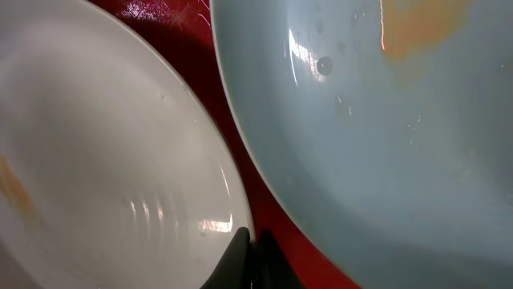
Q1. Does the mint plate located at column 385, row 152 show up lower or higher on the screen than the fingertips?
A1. Higher

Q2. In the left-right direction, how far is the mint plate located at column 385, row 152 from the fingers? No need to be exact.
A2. Right by 41 mm

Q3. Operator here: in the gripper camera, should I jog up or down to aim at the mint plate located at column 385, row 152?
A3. Up

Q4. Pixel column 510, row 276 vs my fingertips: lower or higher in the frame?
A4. Lower

